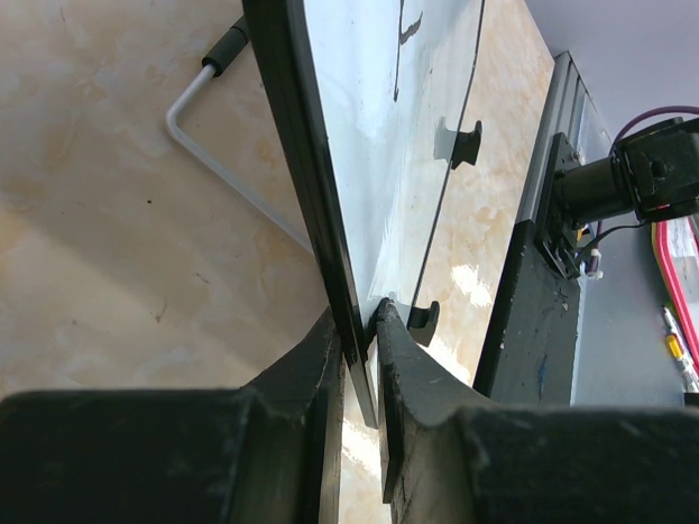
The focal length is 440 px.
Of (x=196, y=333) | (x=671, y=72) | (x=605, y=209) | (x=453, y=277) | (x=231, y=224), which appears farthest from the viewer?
(x=671, y=72)

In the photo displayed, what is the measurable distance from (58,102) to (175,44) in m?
0.061

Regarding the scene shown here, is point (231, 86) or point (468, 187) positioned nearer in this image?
point (231, 86)

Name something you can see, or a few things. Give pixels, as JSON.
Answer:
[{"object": "whiteboard", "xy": [374, 125]}]

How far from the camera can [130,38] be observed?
18.0 cm

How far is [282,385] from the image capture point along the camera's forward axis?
0.083 meters

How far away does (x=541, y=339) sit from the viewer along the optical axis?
0.381 meters

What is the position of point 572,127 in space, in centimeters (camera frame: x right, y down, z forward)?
(30.2, -18.2, 58.1)

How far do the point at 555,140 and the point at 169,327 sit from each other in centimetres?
49.2

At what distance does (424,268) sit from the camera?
286 millimetres

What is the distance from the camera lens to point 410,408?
0.069 metres

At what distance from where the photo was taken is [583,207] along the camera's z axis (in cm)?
44.8

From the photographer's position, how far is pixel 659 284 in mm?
740

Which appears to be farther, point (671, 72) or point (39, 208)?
point (671, 72)

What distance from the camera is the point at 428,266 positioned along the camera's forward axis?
293 millimetres

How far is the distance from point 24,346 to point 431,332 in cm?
17.9

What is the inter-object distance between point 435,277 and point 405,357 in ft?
0.665

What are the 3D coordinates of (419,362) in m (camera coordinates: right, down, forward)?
(0.015, 0.022, 0.095)
